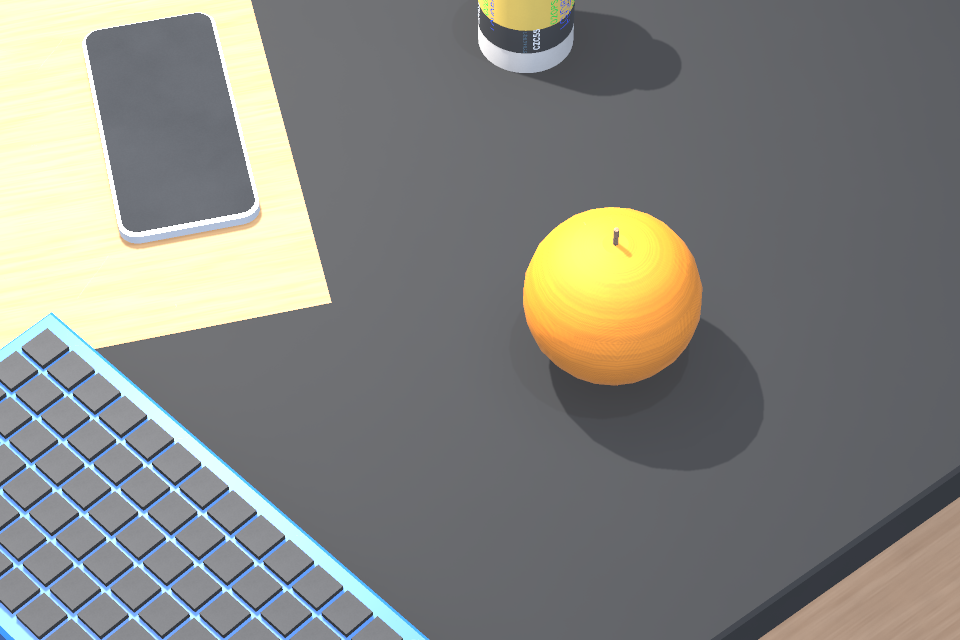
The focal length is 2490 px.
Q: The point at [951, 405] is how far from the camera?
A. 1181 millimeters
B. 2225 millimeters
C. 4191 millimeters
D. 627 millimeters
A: A
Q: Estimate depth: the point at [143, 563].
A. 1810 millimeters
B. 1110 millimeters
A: B
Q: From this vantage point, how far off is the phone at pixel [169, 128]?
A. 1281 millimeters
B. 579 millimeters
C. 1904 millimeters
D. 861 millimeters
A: A
